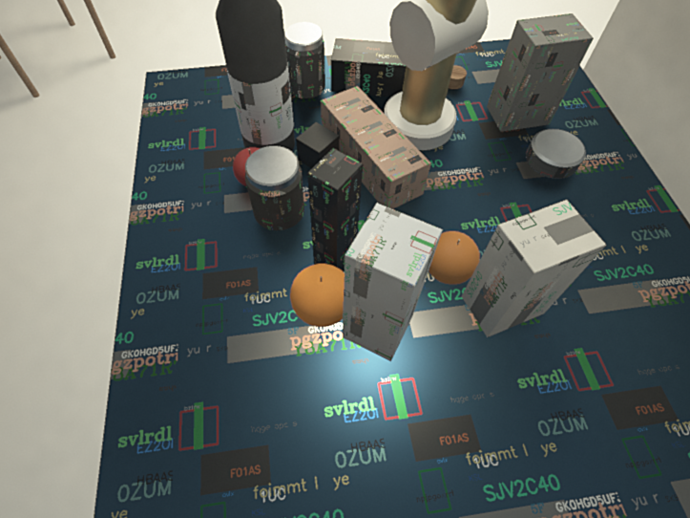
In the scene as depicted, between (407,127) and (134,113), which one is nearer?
(407,127)

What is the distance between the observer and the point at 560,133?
766 millimetres

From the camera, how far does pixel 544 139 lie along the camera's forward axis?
2.488 feet

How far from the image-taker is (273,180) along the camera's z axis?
0.608m

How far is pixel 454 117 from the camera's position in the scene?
78.4 cm

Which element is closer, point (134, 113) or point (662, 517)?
point (662, 517)

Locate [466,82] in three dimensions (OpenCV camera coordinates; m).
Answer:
(0.233, -0.339, 0.885)

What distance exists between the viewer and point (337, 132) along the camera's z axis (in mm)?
745

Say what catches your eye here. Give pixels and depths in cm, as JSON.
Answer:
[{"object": "jar", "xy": [275, 187], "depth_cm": 61.0}, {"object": "box", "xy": [530, 266], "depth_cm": 47.1}, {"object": "can", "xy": [555, 154], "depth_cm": 74.1}]

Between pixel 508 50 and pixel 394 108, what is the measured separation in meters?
0.200

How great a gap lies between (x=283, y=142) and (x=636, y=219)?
564 mm

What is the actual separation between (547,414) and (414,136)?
0.456 metres

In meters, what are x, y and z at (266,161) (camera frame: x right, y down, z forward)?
(-0.108, -0.133, 0.624)

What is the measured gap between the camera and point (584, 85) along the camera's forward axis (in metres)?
0.886

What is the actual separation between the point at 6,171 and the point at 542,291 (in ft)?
6.483

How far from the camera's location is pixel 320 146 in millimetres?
720

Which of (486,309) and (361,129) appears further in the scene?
(361,129)

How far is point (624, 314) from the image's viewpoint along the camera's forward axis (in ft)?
2.077
